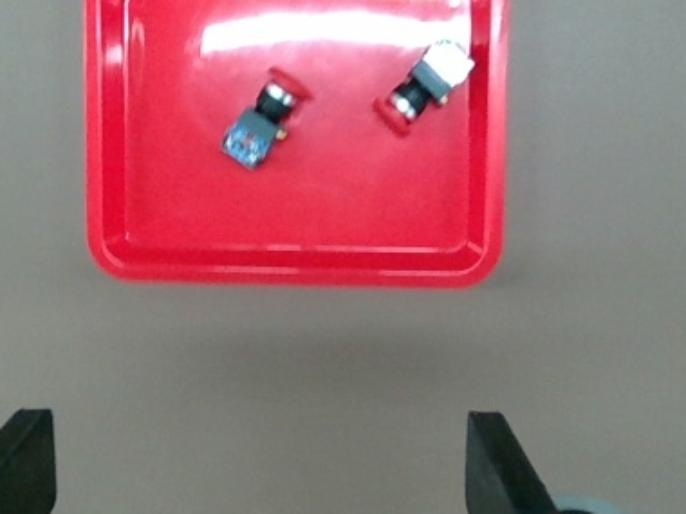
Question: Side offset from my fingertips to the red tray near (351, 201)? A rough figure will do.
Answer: Right 0.05 m

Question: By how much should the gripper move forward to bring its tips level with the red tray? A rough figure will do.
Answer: 0.42 m

